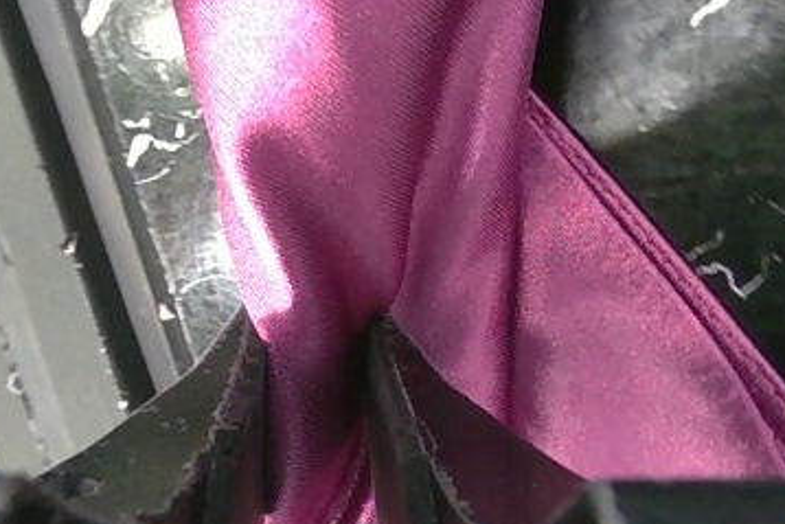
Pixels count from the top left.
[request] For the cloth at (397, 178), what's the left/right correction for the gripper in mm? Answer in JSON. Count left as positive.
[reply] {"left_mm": -11}
